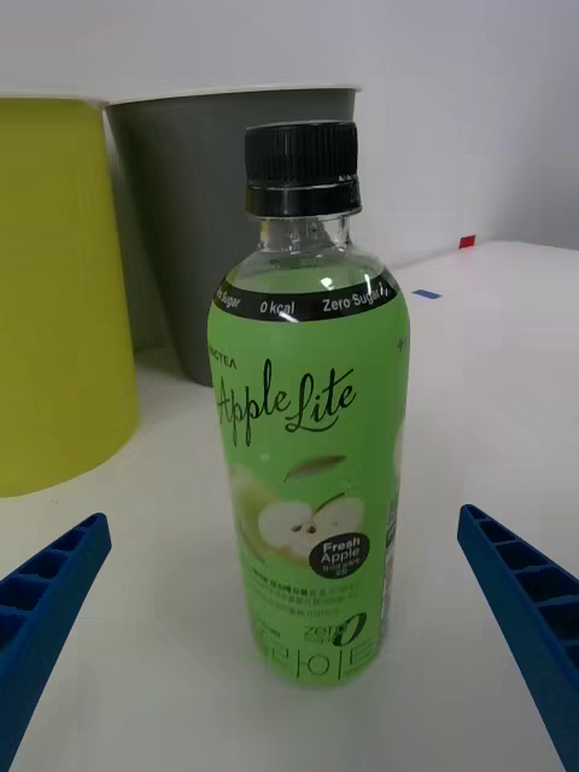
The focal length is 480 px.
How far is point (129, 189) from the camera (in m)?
0.38
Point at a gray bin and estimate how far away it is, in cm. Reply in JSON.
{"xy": [192, 229], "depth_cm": 35.1}
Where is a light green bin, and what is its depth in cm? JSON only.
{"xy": [56, 290], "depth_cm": 27.7}
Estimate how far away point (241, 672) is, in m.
0.20
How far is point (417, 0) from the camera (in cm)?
56.4
